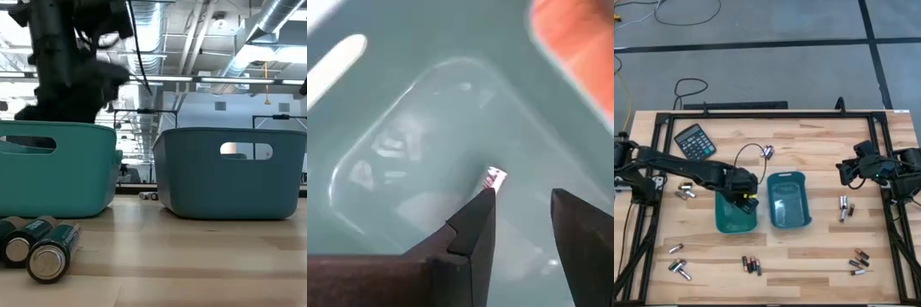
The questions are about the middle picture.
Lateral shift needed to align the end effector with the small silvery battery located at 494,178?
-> 0.4 inches to the left
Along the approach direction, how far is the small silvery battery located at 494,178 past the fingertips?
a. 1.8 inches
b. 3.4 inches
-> a.
